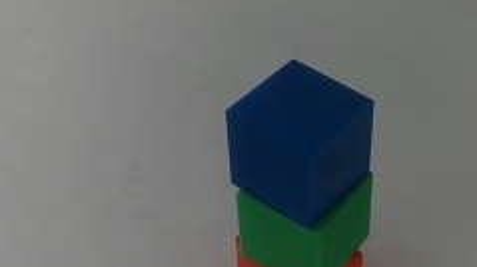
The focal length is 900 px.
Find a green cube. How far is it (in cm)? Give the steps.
Location: (302, 252)
Opposite edges: (242, 249), (368, 231)
Size in pixels = sqrt((368 - 242)^2 + (249 - 231)^2) = 127 px
Real size ≈ 6.7 cm
Distance from the camera = focal length * real size / size in pixels = 900 * 6.7 / 127 = 47.5 cm
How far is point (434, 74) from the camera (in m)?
0.67
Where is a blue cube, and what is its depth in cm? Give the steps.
Location: (298, 122)
Opposite edges: (262, 200), (334, 80)
Size in pixels = sqrt((334 - 262)^2 + (200 - 80)^2) = 140 px
Real size ≈ 6.7 cm
Distance from the camera = focal length * real size / size in pixels = 900 * 6.7 / 140 = 43.1 cm
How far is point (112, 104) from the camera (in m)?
0.63
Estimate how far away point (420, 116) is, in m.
0.64
